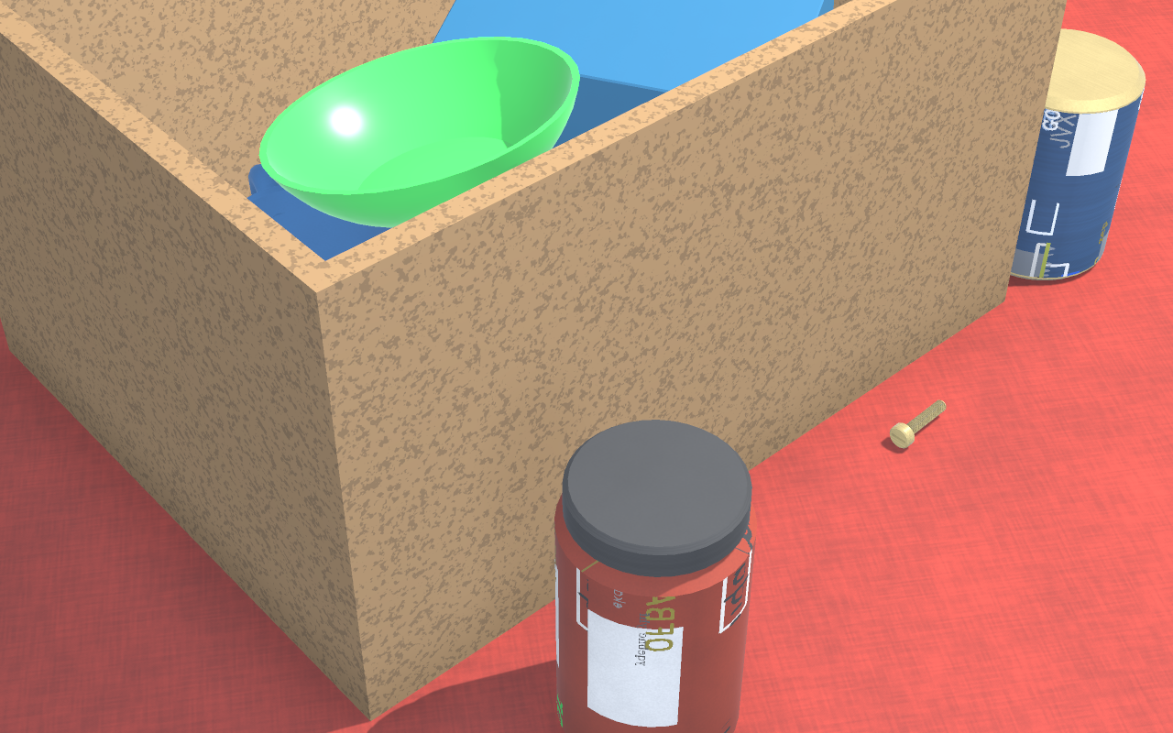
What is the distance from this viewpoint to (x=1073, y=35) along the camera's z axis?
888 mm

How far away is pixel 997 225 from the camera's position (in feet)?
2.807

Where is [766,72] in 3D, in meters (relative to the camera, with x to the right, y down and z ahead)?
(0.067, -0.110, 0.663)

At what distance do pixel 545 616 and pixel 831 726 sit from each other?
128 mm

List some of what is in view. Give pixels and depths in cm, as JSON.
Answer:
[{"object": "bowl", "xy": [421, 126], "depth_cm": 75.4}, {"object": "jar", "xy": [652, 581], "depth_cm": 60.9}]

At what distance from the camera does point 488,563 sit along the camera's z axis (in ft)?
2.312

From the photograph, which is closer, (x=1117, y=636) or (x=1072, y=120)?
(x=1117, y=636)

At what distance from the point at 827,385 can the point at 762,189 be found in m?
0.149

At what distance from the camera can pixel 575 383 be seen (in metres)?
0.682

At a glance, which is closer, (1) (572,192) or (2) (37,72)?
(1) (572,192)

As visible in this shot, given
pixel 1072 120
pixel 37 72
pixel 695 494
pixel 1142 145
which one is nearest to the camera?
pixel 695 494

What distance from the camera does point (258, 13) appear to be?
2.811 ft

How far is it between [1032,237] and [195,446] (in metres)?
0.434

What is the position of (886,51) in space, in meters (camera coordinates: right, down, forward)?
(0.121, -0.126, 0.711)

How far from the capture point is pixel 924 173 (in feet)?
2.565

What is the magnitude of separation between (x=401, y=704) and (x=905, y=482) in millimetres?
253

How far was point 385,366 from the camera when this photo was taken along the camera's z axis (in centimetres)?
60.0

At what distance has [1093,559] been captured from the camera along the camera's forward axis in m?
0.772
